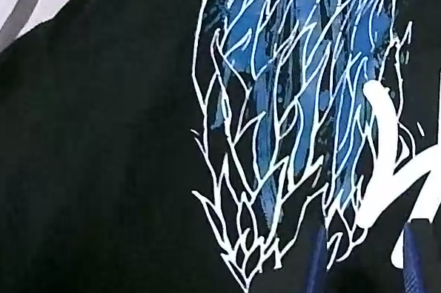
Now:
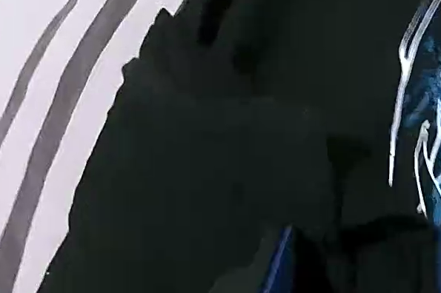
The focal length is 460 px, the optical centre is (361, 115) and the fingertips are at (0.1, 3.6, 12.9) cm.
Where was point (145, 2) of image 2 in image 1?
[34, 19]
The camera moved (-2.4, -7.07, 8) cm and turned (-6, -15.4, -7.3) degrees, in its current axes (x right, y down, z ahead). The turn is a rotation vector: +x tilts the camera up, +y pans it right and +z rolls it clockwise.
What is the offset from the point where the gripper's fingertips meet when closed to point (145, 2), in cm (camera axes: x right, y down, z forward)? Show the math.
In image 1: (34, 19)
Lens distortion: too large to triangulate
Depth ~ 27.3 cm
Right of the camera ~ -14.3 cm
Down from the camera ~ -7.5 cm
From the fingertips = (right, down, depth) - fingertips = (-14.3, -7.5, 27.3) - (0.1, 3.6, 12.9) = (-14.4, -11.1, 14.4) cm
Between the fingers? no
